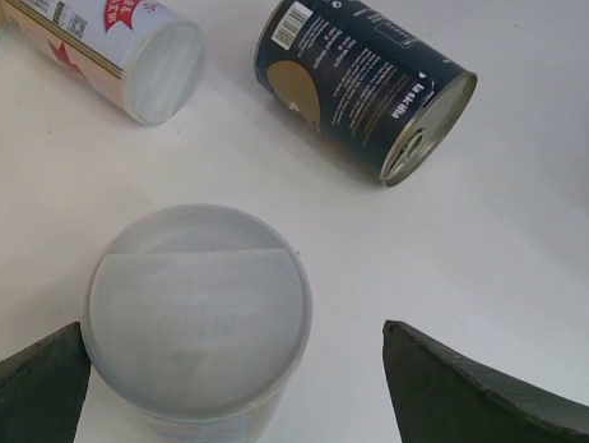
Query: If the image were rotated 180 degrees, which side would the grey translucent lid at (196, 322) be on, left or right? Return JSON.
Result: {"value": "right"}
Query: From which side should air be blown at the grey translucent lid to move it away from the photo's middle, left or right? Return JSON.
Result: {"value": "right"}
